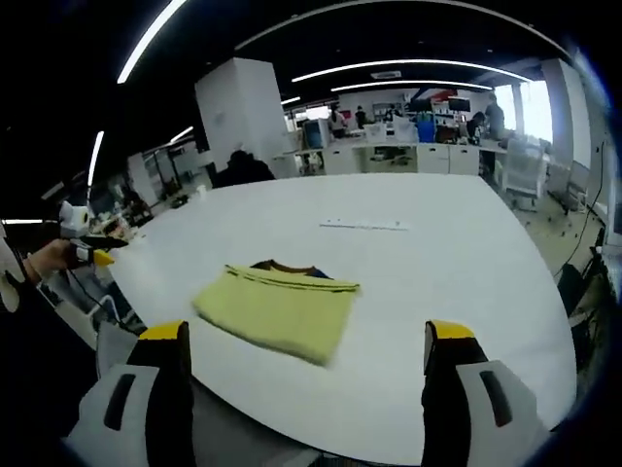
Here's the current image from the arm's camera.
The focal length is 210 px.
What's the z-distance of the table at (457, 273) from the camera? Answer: 0.36 m
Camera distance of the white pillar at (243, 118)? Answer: 2.59 m
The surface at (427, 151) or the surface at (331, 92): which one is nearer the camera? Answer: the surface at (427, 151)
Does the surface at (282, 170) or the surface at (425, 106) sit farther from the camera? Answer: the surface at (425, 106)
